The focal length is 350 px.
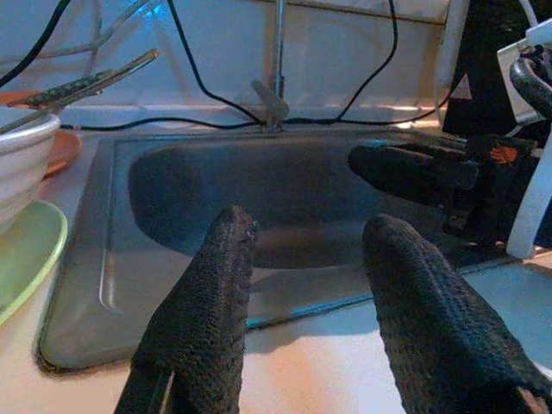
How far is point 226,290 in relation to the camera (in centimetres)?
6.8

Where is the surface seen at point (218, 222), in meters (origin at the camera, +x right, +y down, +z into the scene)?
(-0.016, 0.004, 0.092)

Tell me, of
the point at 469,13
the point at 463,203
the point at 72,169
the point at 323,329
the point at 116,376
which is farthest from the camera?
the point at 469,13

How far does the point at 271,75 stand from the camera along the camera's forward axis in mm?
541

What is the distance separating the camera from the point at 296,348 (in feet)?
0.477

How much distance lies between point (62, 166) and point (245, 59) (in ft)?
1.079

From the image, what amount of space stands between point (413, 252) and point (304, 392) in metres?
0.079

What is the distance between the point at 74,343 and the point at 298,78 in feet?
1.852

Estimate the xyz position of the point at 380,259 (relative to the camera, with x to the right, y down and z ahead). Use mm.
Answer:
(25, 12, 85)

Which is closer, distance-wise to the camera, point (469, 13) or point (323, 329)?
point (323, 329)

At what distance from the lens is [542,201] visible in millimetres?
165

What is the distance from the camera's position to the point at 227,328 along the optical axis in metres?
0.063

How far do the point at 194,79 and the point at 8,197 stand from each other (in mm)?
430

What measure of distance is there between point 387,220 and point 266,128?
49.9cm

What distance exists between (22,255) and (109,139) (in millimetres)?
327

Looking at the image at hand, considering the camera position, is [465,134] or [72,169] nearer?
[72,169]

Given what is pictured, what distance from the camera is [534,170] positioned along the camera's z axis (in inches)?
6.75

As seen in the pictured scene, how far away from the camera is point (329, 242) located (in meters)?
0.601

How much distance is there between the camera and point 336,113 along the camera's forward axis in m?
0.656

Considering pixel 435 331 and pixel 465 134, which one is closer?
pixel 435 331

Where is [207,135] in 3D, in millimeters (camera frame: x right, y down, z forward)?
(-105, -108, 507)

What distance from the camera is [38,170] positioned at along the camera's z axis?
0.170 m

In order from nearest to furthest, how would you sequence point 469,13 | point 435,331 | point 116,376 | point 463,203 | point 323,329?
point 435,331 → point 116,376 → point 323,329 → point 463,203 → point 469,13
